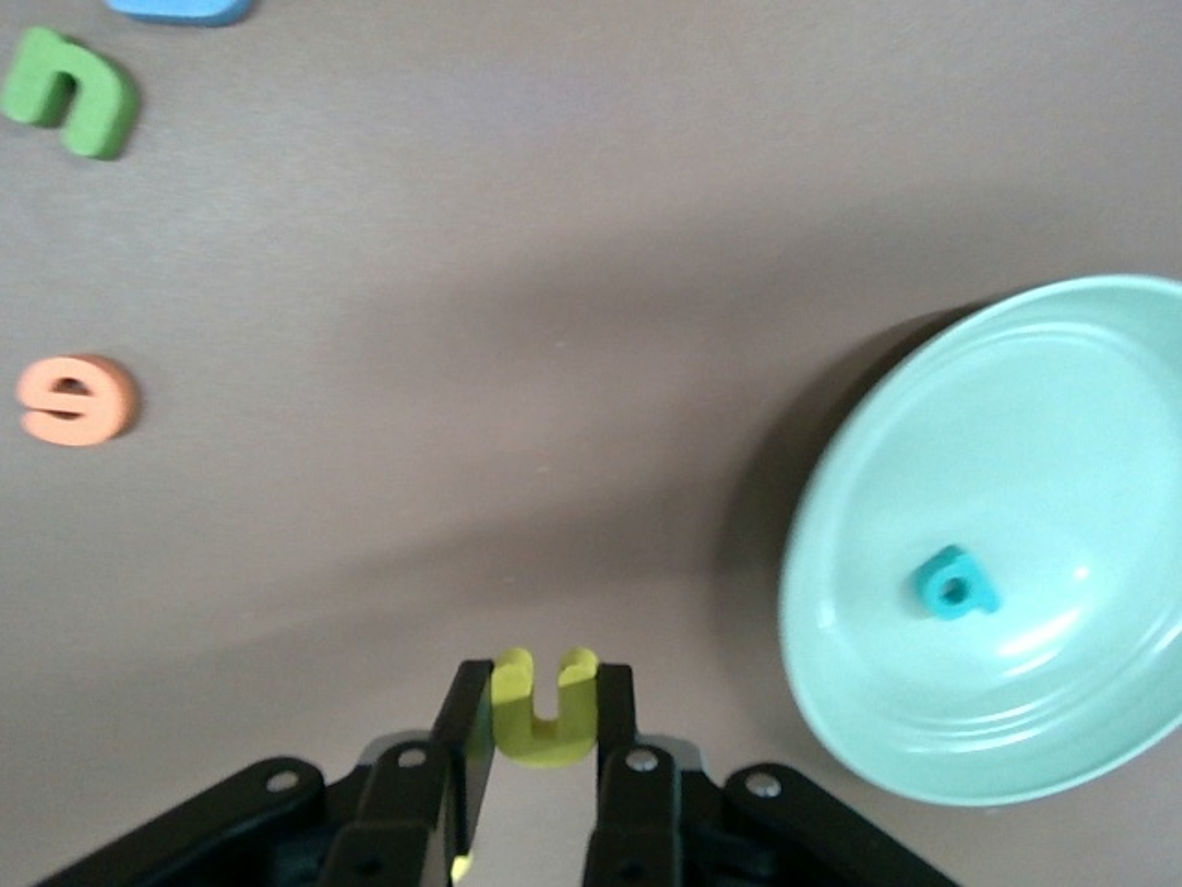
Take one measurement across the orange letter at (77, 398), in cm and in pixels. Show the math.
Actual span ~ 2.6 cm
Edges: (77, 355), (77, 446)
Apparent span = 446 - 355 = 91 px
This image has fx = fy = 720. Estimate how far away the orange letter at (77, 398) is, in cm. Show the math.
Distance from the camera = focal length * actual span / apparent span = 720 * 2.6 / 91 = 20.6 cm
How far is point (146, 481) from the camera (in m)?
0.215
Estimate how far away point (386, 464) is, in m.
0.226
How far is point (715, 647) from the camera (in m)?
0.262
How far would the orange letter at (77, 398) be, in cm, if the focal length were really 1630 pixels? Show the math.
Distance from the camera = focal length * actual span / apparent span = 1630 * 2.6 / 91 = 46.6 cm
